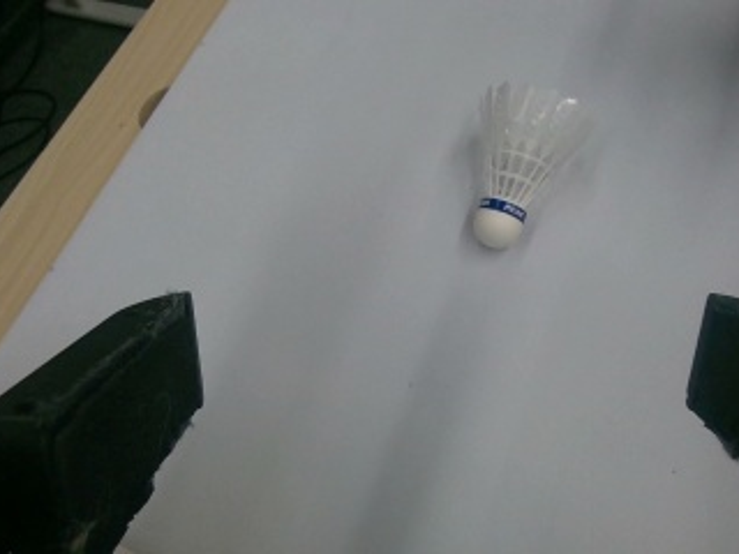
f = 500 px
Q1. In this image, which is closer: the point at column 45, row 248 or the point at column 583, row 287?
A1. The point at column 583, row 287.

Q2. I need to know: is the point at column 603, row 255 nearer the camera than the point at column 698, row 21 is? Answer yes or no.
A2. Yes.

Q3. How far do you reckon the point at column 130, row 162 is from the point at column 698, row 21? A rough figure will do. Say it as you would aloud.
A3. Four hundred four millimetres.

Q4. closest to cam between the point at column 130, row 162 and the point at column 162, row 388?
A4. The point at column 162, row 388.

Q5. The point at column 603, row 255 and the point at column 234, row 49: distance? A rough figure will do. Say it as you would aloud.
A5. Three hundred eighteen millimetres.

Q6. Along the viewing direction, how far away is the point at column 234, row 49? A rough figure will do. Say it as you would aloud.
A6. Four hundred one millimetres.

